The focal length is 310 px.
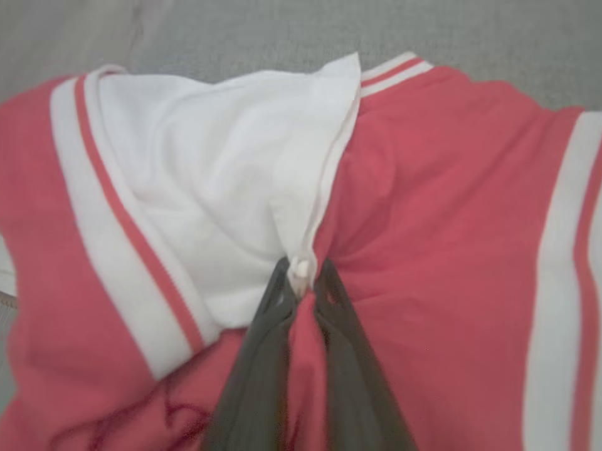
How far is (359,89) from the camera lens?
0.122m

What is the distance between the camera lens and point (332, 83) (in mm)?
123

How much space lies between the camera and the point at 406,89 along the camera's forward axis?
0.419 ft

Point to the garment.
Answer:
(436, 220)

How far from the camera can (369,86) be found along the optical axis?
5.10 inches

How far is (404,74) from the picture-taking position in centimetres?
13.1

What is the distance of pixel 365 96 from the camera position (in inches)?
5.01

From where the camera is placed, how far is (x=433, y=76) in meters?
0.131

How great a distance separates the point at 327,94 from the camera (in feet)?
0.395
